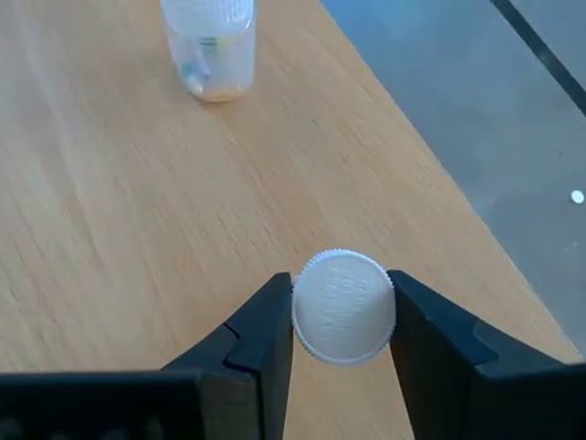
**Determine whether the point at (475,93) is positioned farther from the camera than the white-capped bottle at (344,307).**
Yes.

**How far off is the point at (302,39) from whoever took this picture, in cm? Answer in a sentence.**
Seen from the camera, the point at (302,39) lies at a depth of 18.6 cm.

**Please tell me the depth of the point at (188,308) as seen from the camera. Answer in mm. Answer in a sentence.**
Measured from the camera, the point at (188,308) is 153 mm away.

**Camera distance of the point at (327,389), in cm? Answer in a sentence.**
The estimated depth of the point at (327,389) from the camera is 15.2 cm.

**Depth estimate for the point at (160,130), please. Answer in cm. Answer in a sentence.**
In this image, the depth of the point at (160,130) is roughly 16.8 cm.

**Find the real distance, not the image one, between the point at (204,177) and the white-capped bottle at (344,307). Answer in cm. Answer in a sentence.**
A string stretched from the point at (204,177) to the white-capped bottle at (344,307) would measure 9.5 cm.

